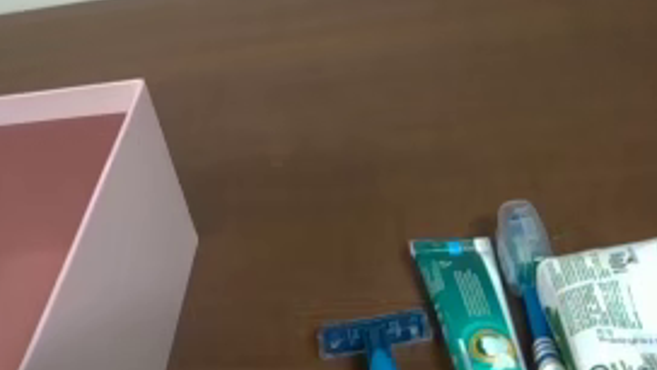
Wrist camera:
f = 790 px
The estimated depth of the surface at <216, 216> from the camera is 39.3 centimetres.
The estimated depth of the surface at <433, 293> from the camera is 31.6 centimetres.
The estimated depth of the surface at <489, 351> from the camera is 28.2 centimetres.
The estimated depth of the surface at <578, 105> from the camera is 41.8 centimetres.
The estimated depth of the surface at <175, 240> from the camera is 34.6 centimetres.
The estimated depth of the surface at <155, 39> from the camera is 56.3 centimetres.
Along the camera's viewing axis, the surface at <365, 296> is 33.6 centimetres out.
